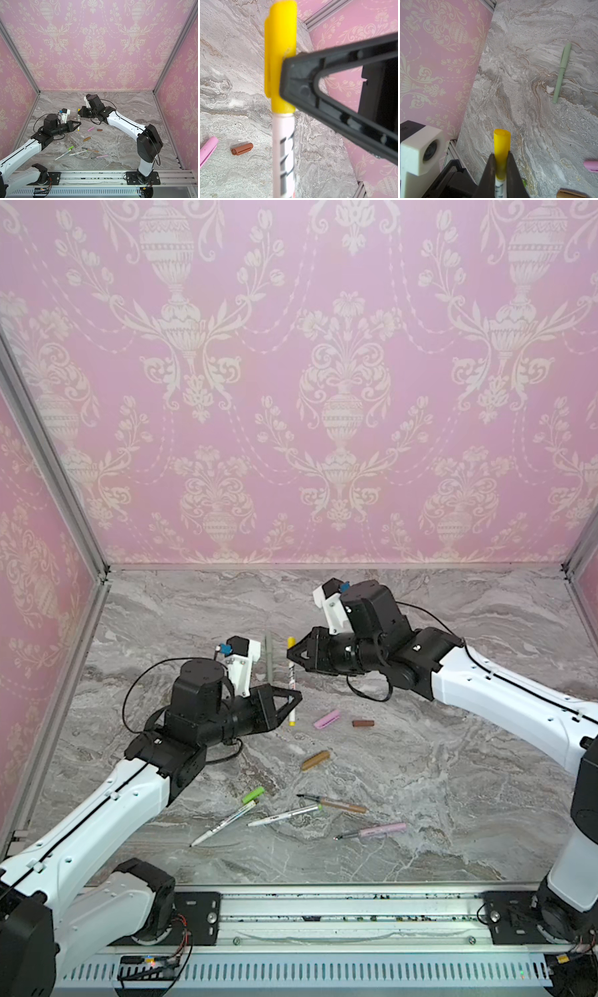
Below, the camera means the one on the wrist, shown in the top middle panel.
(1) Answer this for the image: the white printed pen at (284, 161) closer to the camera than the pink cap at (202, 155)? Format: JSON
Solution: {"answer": true}
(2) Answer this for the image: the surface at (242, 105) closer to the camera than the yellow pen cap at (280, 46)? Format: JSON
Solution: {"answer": false}
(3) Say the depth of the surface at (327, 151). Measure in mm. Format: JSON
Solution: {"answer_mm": 566}
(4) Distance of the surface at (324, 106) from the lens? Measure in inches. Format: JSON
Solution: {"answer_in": 2.8}
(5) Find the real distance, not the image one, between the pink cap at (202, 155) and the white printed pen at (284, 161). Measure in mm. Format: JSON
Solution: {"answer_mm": 204}
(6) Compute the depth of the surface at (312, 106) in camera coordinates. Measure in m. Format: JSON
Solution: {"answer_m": 0.069}
